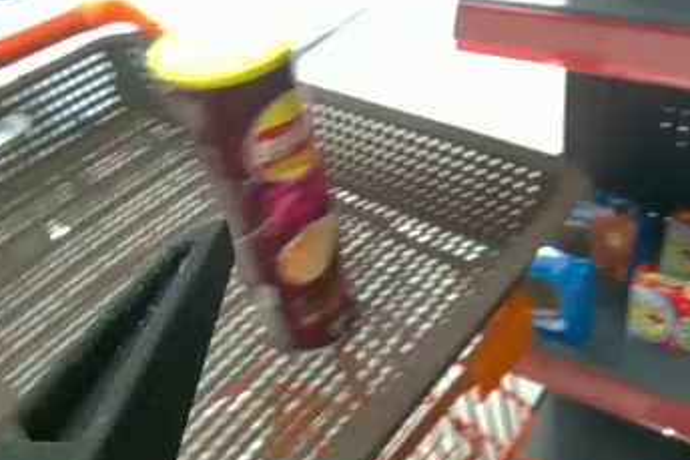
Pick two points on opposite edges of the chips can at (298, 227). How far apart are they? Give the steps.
Physical size ≈ 19.0 cm
Opposite edges: (206, 32), (348, 334)
Apparent size = √((348 − 206)² + (334 − 32)²) = 334 px
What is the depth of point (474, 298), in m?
0.375
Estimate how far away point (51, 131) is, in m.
0.560
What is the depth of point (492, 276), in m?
0.387
